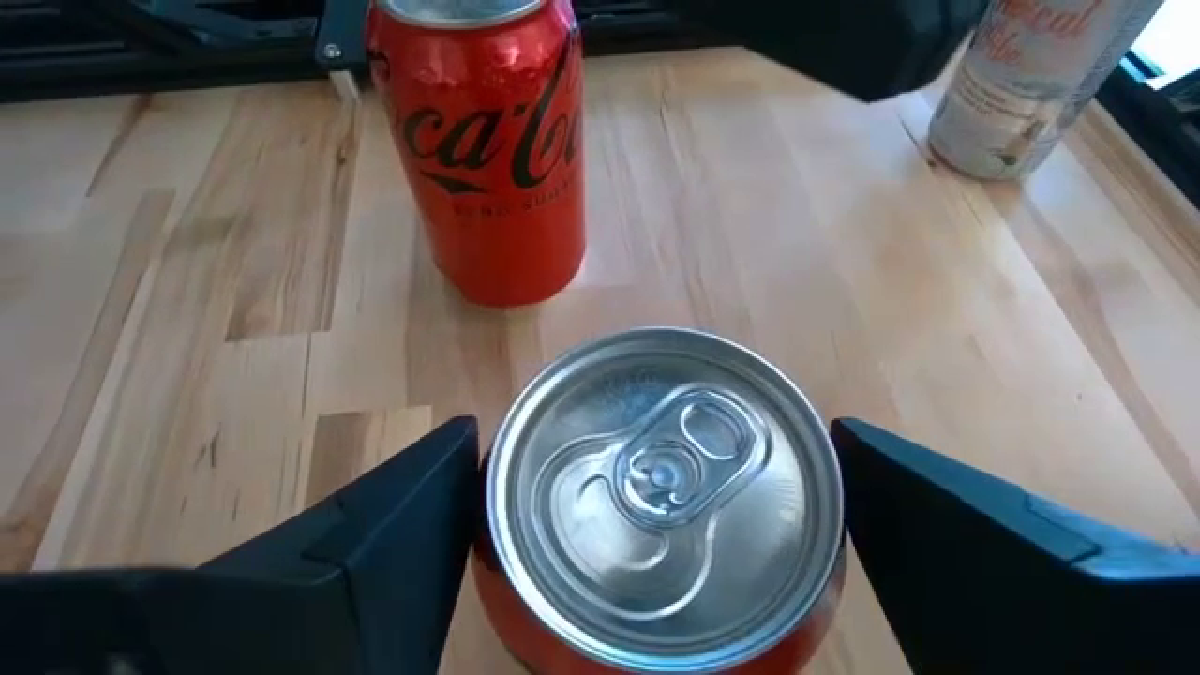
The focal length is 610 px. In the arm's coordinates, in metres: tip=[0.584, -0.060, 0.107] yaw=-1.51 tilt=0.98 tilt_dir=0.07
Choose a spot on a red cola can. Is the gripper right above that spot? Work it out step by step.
Red cola can: pixel (655, 507)
Where the gripper would land: (670, 442)
Gap right in the image ≈ -0.004 m
Gap up in the image ≈ -0.014 m
Image right, in the arm's axes = (cos(yaw), sin(yaw)) = (cos(-1.51), sin(-1.51)) = (0.061, -0.998)
Image up, in the arm's axes = (-sin(yaw), cos(yaw)) = (0.998, 0.061)
Move = gap right × image right + gap up × image up = -0.004 × (0.061, -0.998) + (-0.014) × (0.998, 0.061) = (-0.014, 0.003) m
Target = tip + move = (0.584, -0.060) + (-0.014, 0.003) = (0.570, -0.057) m
Distance to move = √((-0.014)² + 0.003²) = 0.014 m
Lined up (within 0.02 m)? 0.014 < 0.02, so yes
